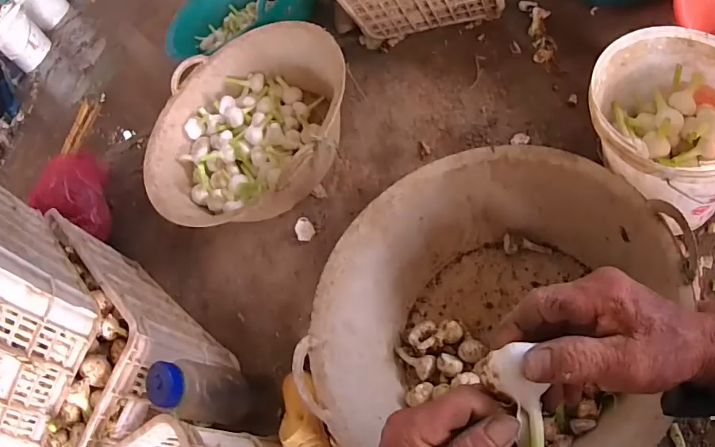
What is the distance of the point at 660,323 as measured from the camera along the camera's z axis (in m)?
0.223

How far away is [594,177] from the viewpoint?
2.105 ft

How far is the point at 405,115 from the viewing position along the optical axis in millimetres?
1038

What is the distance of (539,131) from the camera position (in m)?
0.884

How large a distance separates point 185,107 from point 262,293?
0.541 meters

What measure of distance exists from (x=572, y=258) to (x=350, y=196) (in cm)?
45.4

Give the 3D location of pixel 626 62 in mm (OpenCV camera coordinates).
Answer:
(419, -250, 652)

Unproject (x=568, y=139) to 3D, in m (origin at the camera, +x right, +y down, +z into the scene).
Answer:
(0.398, -0.156, 0.855)

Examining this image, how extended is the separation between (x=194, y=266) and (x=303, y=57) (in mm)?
559

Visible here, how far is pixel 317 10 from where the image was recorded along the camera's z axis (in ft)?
4.477

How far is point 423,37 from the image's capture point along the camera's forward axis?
1120 mm

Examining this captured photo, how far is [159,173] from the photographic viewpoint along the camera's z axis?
1.087 meters

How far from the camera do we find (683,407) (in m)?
0.263

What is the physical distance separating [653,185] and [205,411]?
77.0 cm

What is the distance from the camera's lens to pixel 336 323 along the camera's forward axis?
0.730m

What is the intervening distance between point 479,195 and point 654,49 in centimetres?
37.6

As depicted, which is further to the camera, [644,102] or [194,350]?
[194,350]

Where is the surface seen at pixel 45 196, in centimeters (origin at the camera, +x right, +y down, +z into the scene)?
(-78.6, -4.8, 103.7)

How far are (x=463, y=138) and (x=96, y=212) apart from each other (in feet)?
2.966
